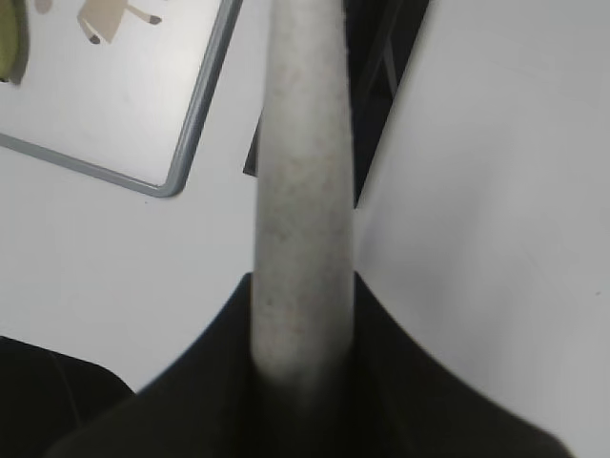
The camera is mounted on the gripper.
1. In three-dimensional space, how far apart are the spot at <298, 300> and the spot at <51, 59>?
28 cm
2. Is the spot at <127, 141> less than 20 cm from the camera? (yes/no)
no
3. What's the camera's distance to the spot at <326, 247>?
I'd estimate 7 cm.
